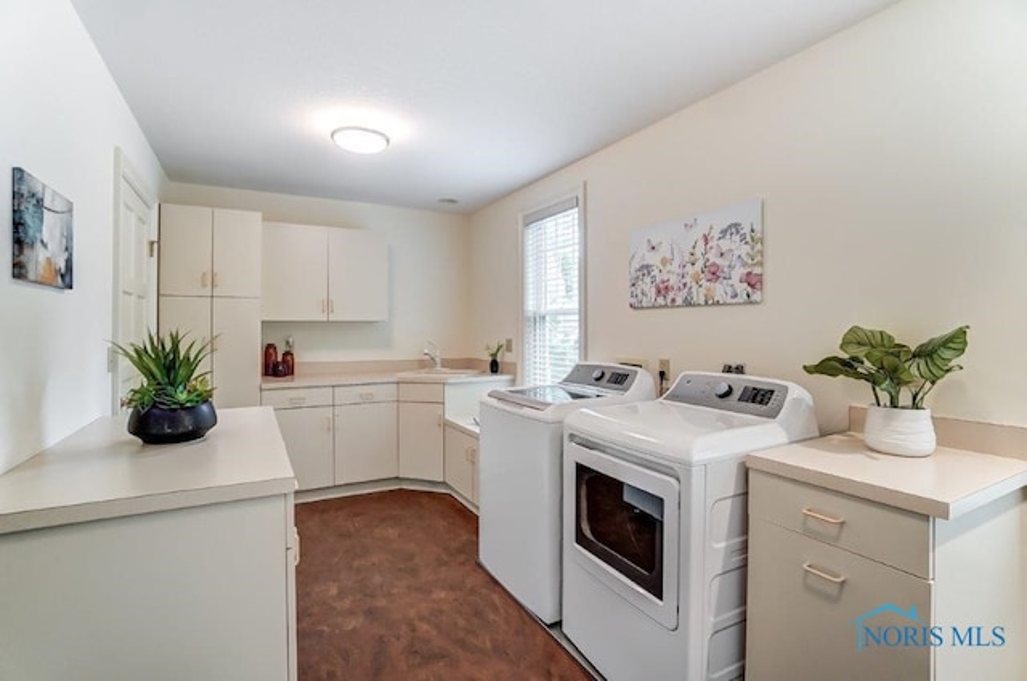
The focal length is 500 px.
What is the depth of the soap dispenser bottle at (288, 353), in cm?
396.7
